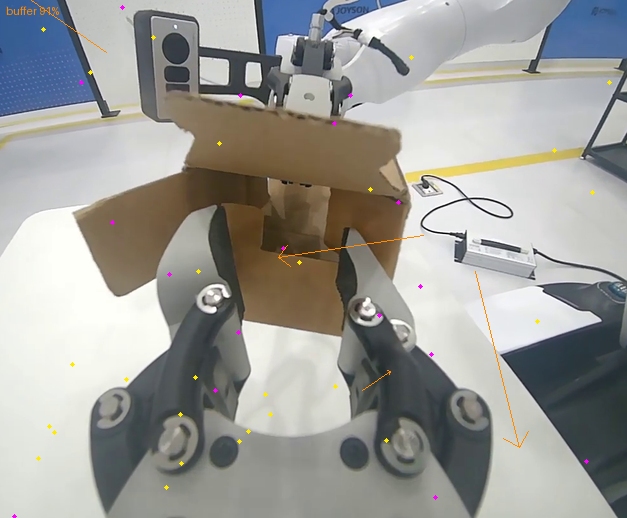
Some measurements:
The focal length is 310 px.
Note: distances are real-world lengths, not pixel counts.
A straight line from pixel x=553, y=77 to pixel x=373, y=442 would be 4289 millimetres long.
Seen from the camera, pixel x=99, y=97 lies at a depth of 2381 millimetres.
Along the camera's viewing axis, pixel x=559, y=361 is 620 millimetres out.
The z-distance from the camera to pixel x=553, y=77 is 3018 millimetres.
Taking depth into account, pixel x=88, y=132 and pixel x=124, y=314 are 2735 millimetres apart.
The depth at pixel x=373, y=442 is 61 millimetres.
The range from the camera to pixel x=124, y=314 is 346 millimetres.
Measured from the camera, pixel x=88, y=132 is 2263 millimetres away.
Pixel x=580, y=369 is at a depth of 613 millimetres.
